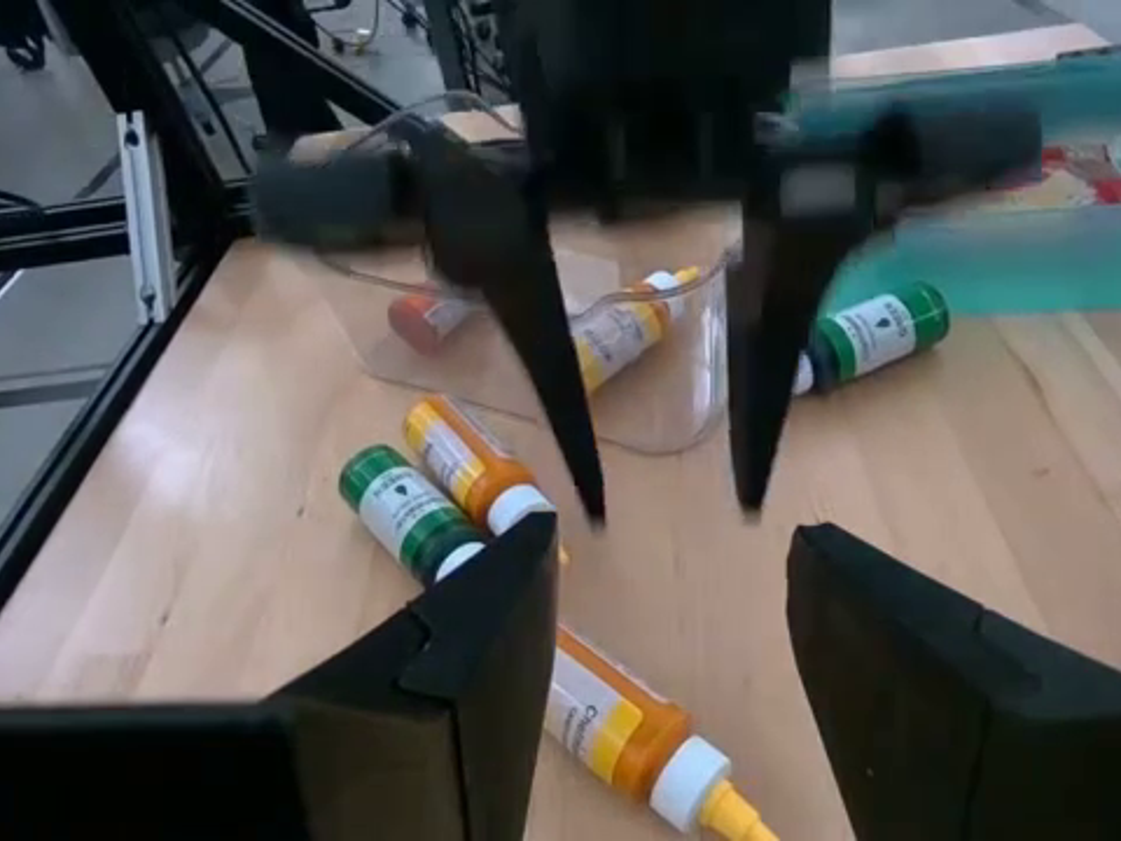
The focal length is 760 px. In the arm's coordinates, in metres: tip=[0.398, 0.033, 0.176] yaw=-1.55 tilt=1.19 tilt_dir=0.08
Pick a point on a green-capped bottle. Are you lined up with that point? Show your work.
Green-capped bottle: at (412, 517)
Going straight down, the gripper lands: below the picture
Gap right in the picture ≈ -0.121 m
Gap up in the picture ≈ 0.148 m
Picture right, in the arm's axes = (cos(yaw), sin(yaw)) = (cos(-1.55), sin(-1.55)) = (0.021, -1.000)
Picture up, in the arm's axes = (-sin(yaw), cos(yaw)) = (1.000, 0.021)
Move = gap right * picture right + gap up * picture up = -0.121 * (0.021, -1.000) + 0.148 * (1.000, 0.021) = (0.145, 0.124) m
Target = tip + move = (0.398, 0.033) + (0.145, 0.124) = (0.543, 0.157) m
Length of the move = sqrt(0.145^2 + 0.124^2) = 0.191 m
Lined up (within 0.02 m)? 0.191 >= 0.02, so no
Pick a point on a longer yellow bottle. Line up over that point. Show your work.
Longer yellow bottle: at (620, 725)
Going straight down, the gripper lands: below the picture
Gap right in the picture ≈ -0.030 m
Gap up in the picture ≈ 0.049 m
Picture right, in the arm's axes = (cos(yaw), sin(yaw)) = (cos(-1.55), sin(-1.55)) = (0.021, -1.000)
Picture up, in the arm's axes = (-sin(yaw), cos(yaw)) = (1.000, 0.021)
Move = gap right * picture right + gap up * picture up = -0.030 * (0.021, -1.000) + 0.049 * (1.000, 0.021) = (0.048, 0.031) m
Target = tip + move = (0.398, 0.033) + (0.048, 0.031) = (0.446, 0.064) m
Length of the move = sqrt(0.048^2 + 0.031^2) = 0.057 m
Lined up before the move (within 0.02 m)? 0.057 >= 0.02, so no
